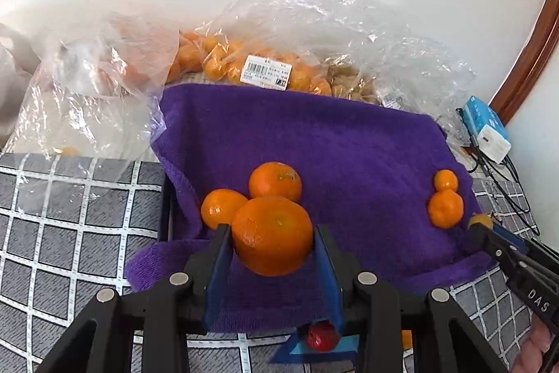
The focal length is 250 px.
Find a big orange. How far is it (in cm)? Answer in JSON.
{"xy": [272, 229], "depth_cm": 10.6}
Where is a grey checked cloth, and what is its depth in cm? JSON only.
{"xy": [66, 238], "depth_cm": 14.3}
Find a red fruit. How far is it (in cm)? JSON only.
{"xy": [322, 338], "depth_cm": 13.5}
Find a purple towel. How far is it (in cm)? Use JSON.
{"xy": [365, 162], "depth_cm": 26.1}
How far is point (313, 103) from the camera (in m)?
0.261
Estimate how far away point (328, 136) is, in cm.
27.3
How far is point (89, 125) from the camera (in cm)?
18.6
